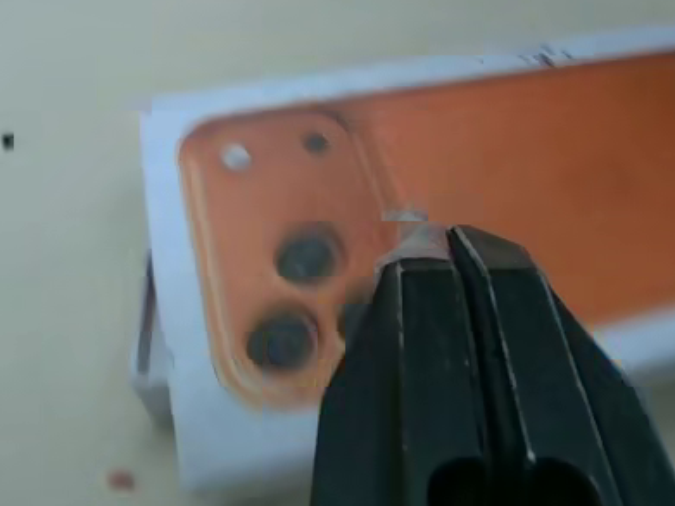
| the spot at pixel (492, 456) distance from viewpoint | 6.2 centimetres |
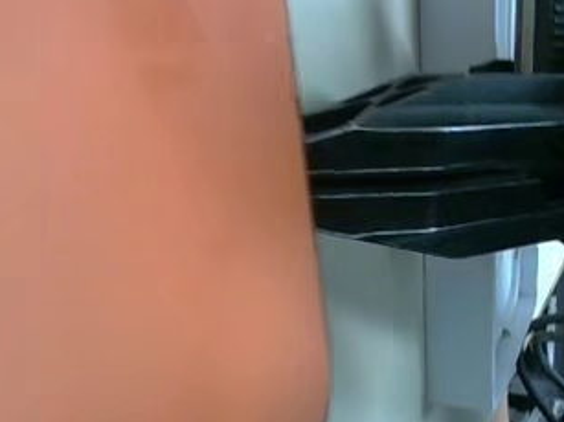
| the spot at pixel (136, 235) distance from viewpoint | 8.2 centimetres |
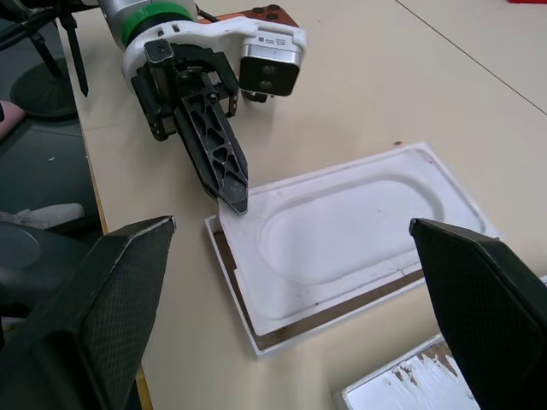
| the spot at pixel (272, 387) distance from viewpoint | 18.6 centimetres |
